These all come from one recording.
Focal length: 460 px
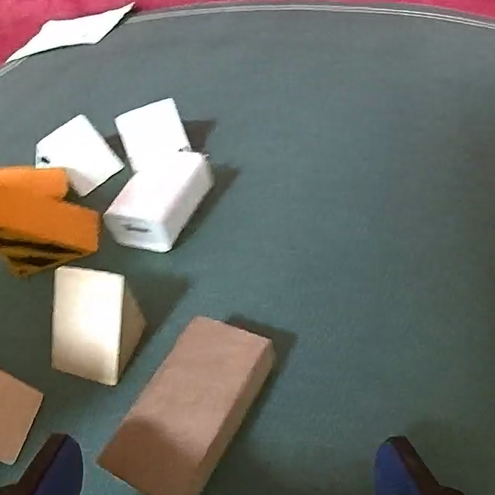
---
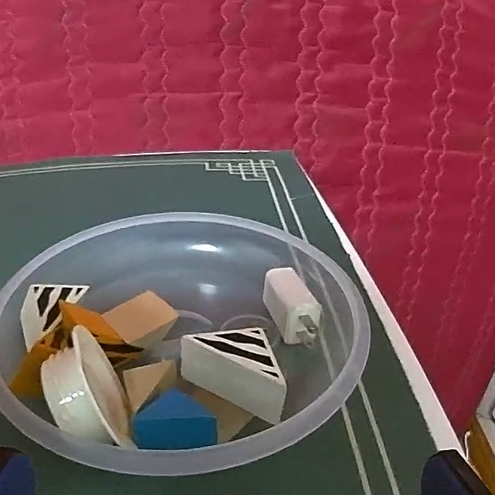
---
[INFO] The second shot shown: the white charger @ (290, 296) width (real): 31 mm.
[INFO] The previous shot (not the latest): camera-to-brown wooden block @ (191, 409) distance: 132 mm.
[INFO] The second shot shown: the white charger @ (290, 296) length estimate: 54 mm.
